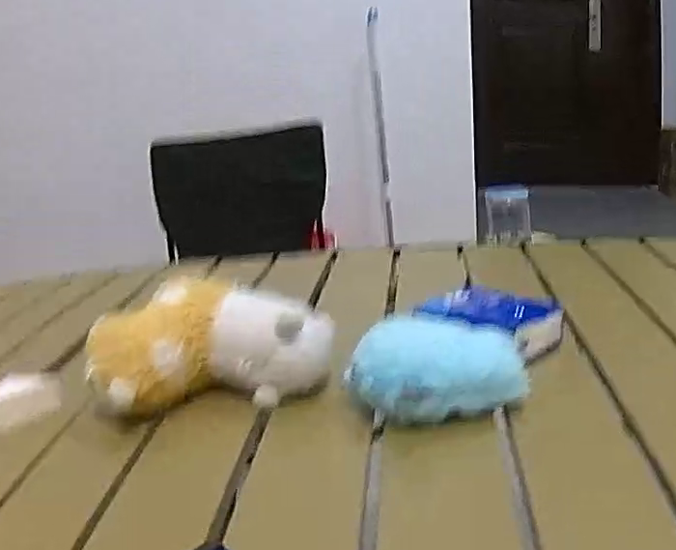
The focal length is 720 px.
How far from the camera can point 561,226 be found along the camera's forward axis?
3131 millimetres

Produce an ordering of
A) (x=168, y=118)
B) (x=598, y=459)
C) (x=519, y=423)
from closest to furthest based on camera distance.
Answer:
(x=598, y=459)
(x=519, y=423)
(x=168, y=118)

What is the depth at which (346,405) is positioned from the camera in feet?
1.19

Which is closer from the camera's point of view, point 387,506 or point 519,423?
point 387,506

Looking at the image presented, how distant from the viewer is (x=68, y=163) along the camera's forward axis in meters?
1.92

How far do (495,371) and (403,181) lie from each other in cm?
154.2

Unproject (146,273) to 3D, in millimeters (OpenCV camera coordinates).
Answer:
(-197, -6, 719)

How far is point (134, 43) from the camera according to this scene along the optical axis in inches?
71.85

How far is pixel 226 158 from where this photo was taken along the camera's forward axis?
1.40 metres

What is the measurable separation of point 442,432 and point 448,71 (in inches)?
61.69

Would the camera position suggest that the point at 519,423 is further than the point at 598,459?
Yes

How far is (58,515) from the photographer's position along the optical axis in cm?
28.6

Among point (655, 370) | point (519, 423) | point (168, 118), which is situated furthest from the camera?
point (168, 118)

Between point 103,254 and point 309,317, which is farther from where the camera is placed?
point 103,254

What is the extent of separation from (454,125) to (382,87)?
0.20 m

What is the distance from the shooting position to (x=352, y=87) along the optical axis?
1796 millimetres

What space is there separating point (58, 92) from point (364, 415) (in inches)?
71.87

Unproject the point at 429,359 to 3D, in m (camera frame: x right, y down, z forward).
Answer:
(0.042, 0.039, 0.328)

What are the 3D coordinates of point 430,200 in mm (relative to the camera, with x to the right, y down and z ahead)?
(233, -193, 1841)

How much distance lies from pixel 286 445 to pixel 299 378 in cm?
4.5

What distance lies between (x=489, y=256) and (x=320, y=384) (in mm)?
294

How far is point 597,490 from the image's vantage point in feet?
0.84

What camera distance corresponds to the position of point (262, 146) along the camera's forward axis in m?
1.39
